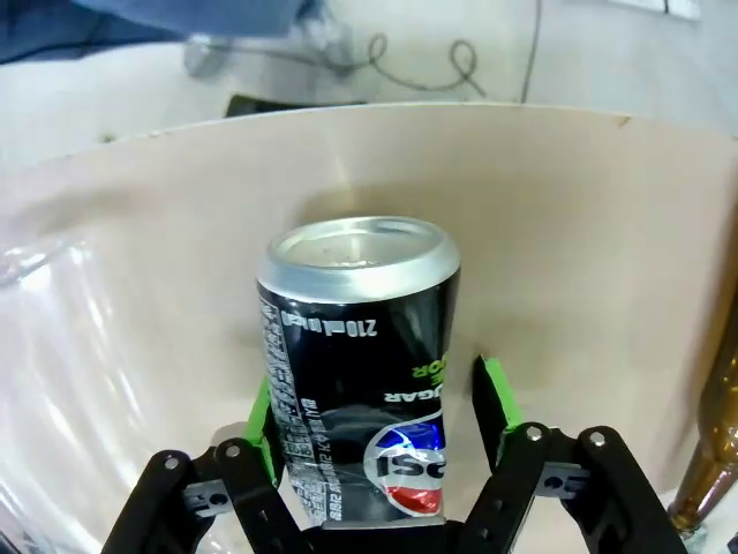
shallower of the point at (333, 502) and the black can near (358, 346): the black can near (358, 346)
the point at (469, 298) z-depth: 134 millimeters
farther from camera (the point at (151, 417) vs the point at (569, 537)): the point at (569, 537)
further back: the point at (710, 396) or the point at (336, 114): the point at (710, 396)
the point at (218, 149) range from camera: 115 millimeters
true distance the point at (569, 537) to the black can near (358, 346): 214 millimeters
